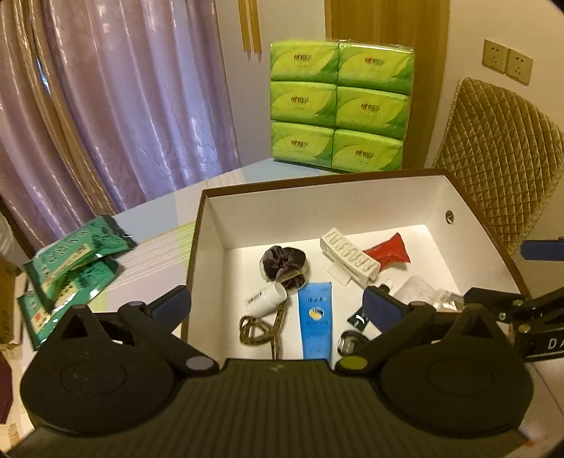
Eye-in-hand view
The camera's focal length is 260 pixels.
range to the spot at (401,211) (cm): 36.1
estimated depth of the spot at (374,74) (cm): 36.6
foreground pick, the spot at (268,309) vs the spot at (222,15): spot at (268,309)
camera-nearest of the spot at (80,249) and the spot at (266,333): spot at (266,333)
depth to the spot at (362,195) (cm): 33.3
distance from the spot at (80,249) to the spot at (374,74) (cm): 57.0
direct distance the spot at (266,333)–the spot at (268,309) (cm): 2.9
